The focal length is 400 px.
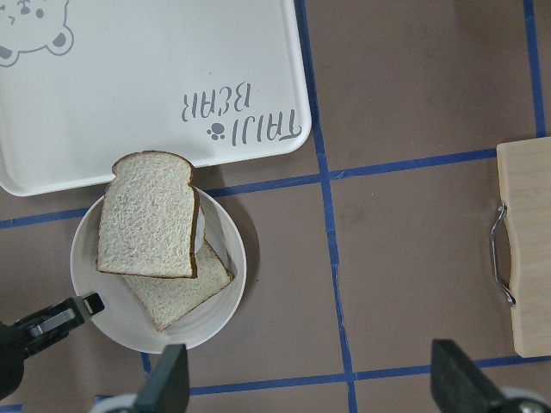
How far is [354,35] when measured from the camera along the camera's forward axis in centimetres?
43.7

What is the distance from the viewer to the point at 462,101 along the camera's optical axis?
0.43 metres

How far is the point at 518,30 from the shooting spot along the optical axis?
42.3 centimetres

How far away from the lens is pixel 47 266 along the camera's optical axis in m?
0.49

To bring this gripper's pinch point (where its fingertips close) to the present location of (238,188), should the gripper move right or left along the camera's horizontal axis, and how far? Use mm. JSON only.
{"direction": "left", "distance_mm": 56}

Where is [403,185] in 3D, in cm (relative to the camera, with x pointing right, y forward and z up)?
(14.1, 44.9, 2.4)

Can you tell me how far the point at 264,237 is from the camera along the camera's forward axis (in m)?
0.47

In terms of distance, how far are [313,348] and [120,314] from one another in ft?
0.77

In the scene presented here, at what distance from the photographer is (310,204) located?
460 millimetres

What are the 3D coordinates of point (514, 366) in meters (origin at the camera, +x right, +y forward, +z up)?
(0.273, 0.459, -0.185)

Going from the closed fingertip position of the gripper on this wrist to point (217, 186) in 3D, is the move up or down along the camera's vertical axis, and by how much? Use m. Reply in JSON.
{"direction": "up", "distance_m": 0.081}

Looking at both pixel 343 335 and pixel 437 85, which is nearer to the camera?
pixel 437 85

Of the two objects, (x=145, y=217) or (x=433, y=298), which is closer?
(x=145, y=217)

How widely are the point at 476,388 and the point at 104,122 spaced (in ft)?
1.53

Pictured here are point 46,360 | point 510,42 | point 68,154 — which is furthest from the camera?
point 46,360

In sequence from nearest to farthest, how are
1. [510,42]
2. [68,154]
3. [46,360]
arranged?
[510,42]
[68,154]
[46,360]

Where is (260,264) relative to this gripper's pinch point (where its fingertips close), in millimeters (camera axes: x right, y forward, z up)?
(-32, 313, -11)

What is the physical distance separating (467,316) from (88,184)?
46.5 cm

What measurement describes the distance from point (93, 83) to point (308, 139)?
0.850ft

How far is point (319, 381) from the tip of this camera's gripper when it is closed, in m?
0.36

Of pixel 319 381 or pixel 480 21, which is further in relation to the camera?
pixel 319 381

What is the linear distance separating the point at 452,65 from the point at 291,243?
0.26 metres

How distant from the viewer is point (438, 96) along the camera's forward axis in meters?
0.44

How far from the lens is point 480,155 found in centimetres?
43.9

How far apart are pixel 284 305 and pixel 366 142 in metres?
0.21

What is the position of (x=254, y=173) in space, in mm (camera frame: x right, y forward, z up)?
(-26, 462, 38)

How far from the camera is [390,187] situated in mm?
451
